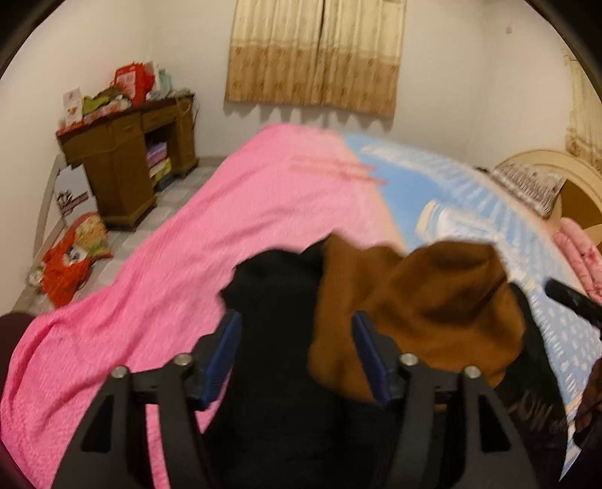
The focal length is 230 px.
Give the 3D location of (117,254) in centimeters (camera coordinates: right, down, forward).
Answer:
(-105.3, -3.0, 105.1)

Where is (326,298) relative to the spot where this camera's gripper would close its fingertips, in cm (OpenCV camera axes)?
(2.7, 0.0, 7.0)

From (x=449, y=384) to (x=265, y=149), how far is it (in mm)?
761

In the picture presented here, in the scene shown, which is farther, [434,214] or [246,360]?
[434,214]

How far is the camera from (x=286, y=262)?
244 mm

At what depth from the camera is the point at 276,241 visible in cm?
32.0

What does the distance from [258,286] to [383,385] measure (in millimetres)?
167

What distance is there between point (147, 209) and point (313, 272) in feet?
5.385

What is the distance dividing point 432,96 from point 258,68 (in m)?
1.621

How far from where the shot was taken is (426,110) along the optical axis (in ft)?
5.153

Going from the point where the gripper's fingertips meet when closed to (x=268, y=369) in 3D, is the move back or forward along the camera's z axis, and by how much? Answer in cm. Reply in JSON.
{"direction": "forward", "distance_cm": 3.4}

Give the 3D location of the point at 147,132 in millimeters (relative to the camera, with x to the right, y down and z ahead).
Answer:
(-1146, -973, 1285)

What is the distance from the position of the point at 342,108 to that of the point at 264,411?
2.193 metres

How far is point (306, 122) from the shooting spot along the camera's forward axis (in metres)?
1.811

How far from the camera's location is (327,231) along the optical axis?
1.165 ft

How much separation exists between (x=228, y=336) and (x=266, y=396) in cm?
8.8

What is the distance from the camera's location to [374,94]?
1.559m

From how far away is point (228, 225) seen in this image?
1.114 feet

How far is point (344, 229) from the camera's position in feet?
1.199

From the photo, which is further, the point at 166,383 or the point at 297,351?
the point at 297,351

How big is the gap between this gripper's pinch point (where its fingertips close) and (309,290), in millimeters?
85

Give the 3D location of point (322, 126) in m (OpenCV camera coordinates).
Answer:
(0.234, -1.210, 1.832)

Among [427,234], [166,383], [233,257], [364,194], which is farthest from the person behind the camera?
[364,194]

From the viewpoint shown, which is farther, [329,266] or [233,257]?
[233,257]

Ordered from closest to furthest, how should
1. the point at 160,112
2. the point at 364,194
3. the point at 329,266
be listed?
the point at 329,266, the point at 364,194, the point at 160,112

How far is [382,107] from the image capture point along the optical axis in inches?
64.04

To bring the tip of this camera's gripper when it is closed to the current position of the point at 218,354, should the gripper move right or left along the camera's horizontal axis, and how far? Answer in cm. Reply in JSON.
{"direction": "left", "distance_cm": 3.0}
